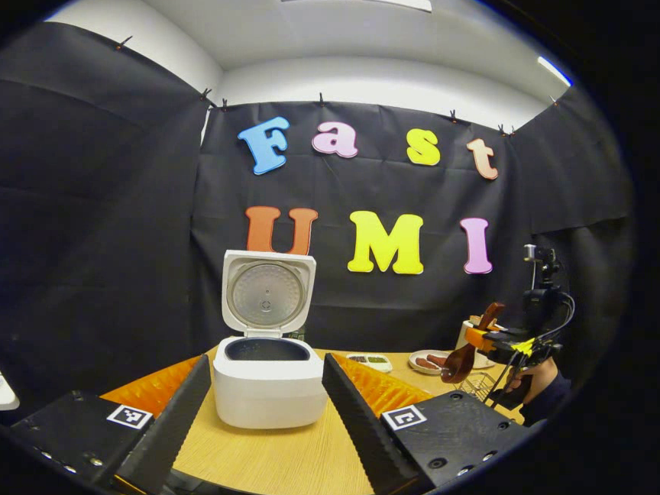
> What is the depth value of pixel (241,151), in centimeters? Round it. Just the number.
106
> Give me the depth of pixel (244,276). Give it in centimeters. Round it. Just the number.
56
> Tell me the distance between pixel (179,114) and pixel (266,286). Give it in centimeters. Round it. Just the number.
96
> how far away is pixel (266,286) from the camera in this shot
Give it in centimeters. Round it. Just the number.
58
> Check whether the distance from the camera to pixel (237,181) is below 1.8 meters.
Yes.
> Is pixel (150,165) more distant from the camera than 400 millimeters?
Yes.
